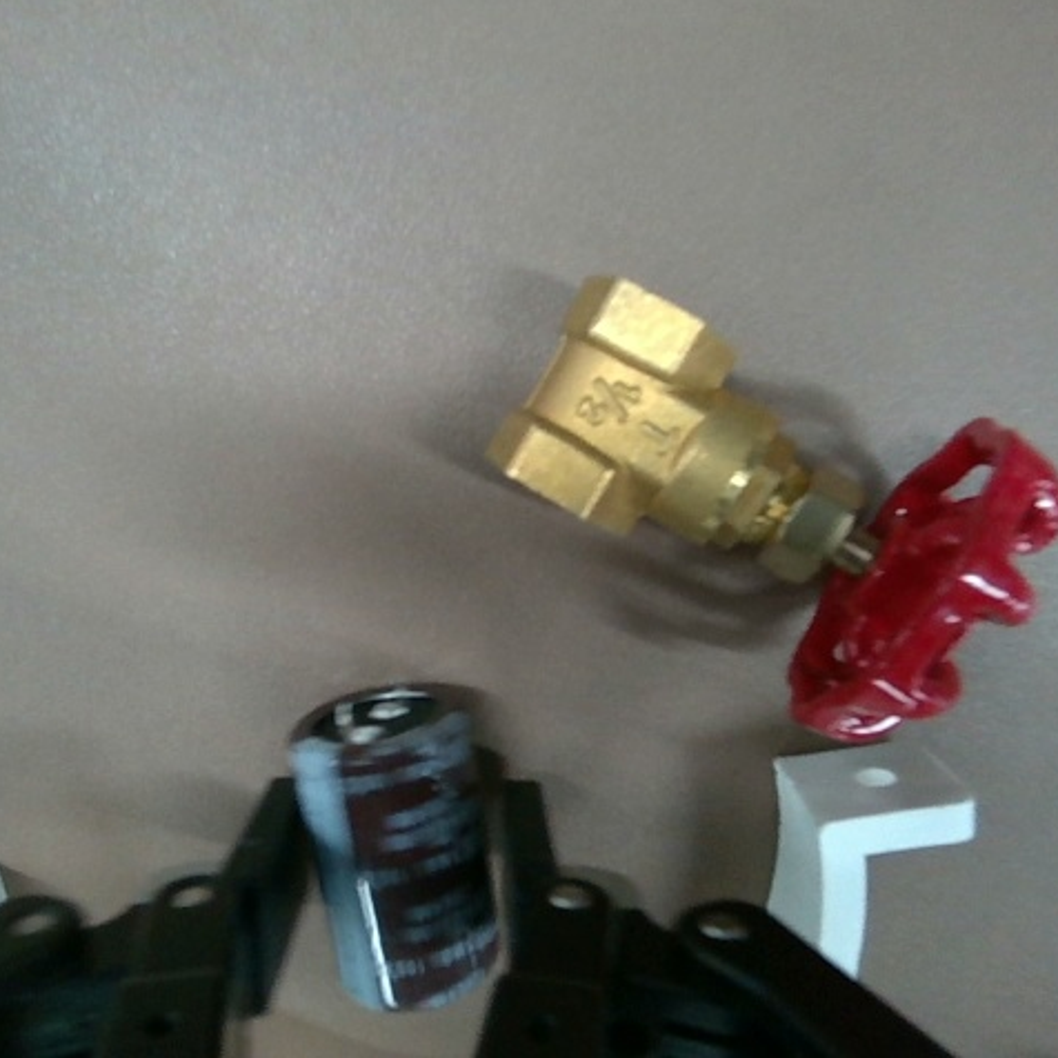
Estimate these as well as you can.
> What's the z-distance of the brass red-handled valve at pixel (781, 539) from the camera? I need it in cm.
12.7cm
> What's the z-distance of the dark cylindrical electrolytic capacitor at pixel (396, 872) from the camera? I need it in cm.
13.5cm
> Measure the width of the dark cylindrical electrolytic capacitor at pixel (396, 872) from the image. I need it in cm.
3.0cm
